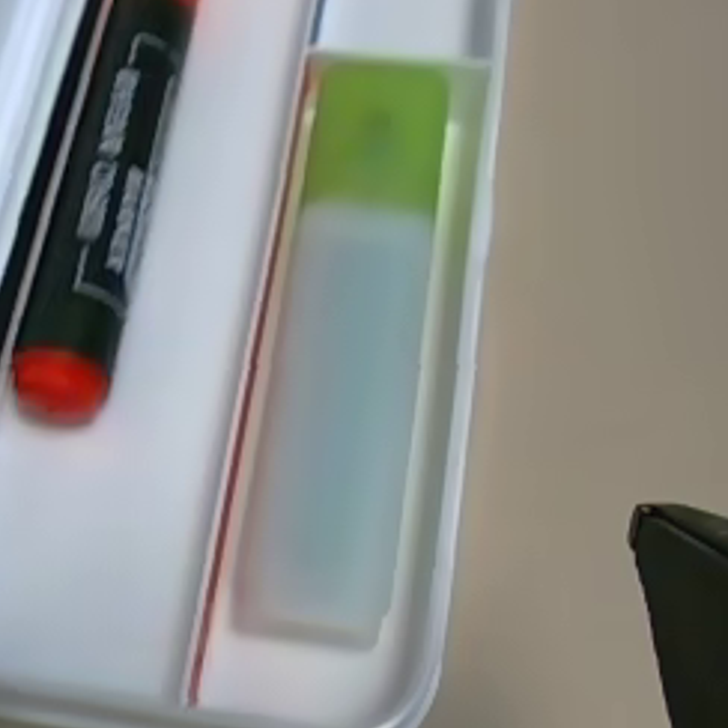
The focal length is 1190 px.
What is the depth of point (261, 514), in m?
0.198
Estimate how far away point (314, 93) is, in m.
0.230
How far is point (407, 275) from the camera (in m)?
0.210
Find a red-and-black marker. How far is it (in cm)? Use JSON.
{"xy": [61, 365], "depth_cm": 20.2}
